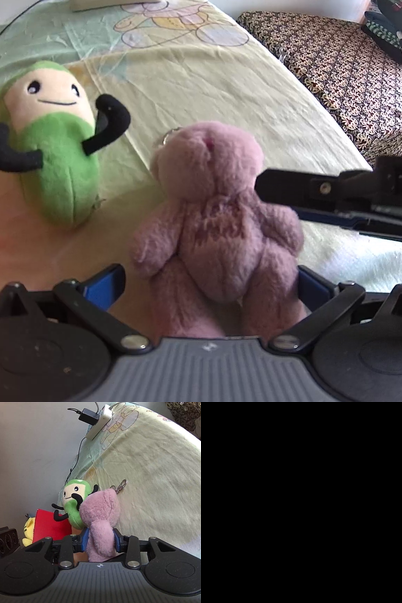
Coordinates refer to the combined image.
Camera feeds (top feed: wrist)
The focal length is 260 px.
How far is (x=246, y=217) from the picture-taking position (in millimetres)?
130

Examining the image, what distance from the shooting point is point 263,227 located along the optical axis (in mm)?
131

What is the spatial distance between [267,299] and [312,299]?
0.025m

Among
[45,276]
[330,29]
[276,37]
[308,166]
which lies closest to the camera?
[45,276]

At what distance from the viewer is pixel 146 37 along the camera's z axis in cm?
26.5

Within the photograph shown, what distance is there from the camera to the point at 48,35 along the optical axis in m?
0.272

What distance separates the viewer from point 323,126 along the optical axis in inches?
8.72

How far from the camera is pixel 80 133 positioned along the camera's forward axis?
0.465ft

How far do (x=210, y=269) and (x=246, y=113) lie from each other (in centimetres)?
15.1

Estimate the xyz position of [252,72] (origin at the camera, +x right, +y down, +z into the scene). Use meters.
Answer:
(0.053, -0.135, 0.245)

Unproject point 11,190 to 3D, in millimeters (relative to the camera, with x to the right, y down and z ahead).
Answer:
(-159, -9, 173)

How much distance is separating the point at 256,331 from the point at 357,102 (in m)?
0.509

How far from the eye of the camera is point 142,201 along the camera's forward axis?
0.178 meters

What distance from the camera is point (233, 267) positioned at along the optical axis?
12.1cm

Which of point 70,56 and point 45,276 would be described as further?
point 70,56

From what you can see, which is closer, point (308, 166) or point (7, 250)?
point (7, 250)

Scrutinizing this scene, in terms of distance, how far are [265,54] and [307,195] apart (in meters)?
0.232

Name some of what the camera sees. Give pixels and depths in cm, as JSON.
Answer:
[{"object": "bed", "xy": [221, 84], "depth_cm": 23.3}, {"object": "pea-pod toy", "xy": [54, 153], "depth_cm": 12.8}, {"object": "pink bear", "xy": [217, 216], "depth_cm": 13.1}, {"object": "covered bench", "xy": [353, 76], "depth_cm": 47.4}, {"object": "sheet", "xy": [203, 76], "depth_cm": 23.6}]
